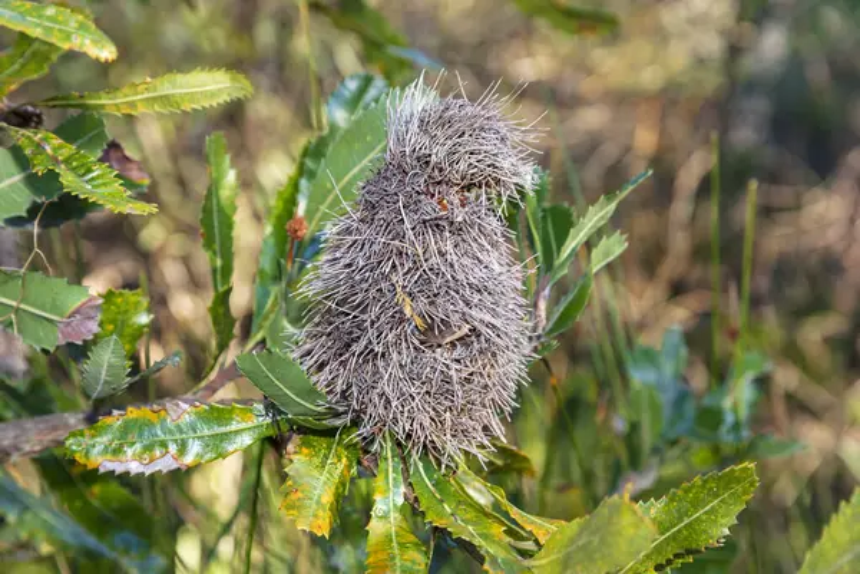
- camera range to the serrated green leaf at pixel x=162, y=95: 48.2 cm
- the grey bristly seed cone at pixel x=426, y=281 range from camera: 44.0 cm
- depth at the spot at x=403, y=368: 44.4 cm
